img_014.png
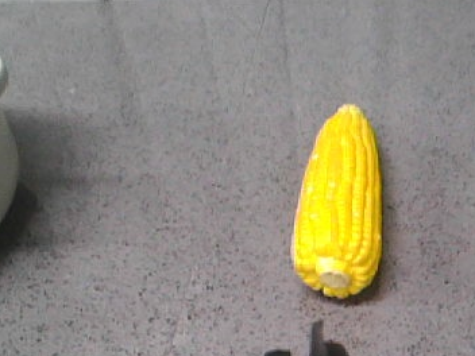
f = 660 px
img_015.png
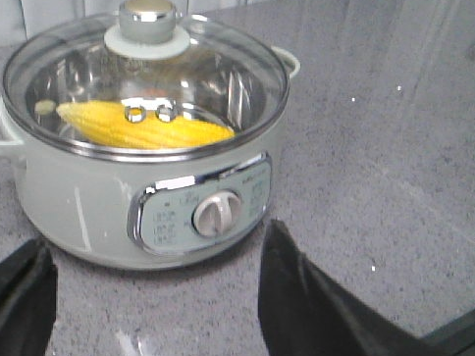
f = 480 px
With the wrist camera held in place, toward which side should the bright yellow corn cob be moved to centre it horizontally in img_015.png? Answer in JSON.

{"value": "right"}

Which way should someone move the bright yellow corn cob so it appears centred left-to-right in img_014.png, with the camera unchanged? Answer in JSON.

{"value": "left"}

